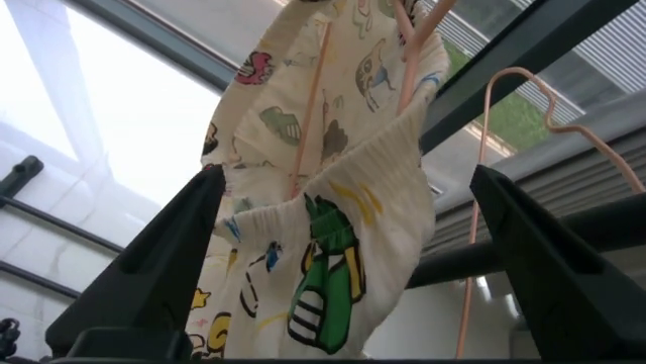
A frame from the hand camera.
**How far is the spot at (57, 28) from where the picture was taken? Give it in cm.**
90.8 centimetres

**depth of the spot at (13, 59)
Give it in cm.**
85.4 centimetres

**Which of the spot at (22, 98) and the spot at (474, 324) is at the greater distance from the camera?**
the spot at (474, 324)

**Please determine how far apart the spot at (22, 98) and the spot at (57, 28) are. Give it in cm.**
22.8 centimetres

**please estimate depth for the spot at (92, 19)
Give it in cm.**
94.9 centimetres

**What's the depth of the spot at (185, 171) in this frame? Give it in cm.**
94.7 centimetres

